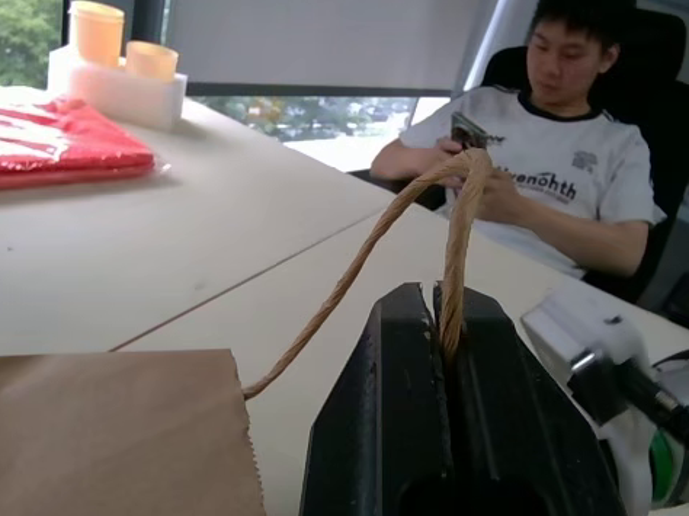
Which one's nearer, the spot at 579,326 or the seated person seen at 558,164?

the spot at 579,326

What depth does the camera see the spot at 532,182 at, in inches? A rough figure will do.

40 in

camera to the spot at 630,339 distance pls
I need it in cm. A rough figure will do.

22 cm

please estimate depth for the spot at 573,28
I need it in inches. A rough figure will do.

36 in

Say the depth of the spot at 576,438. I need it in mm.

63 mm

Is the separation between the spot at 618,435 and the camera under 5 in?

no

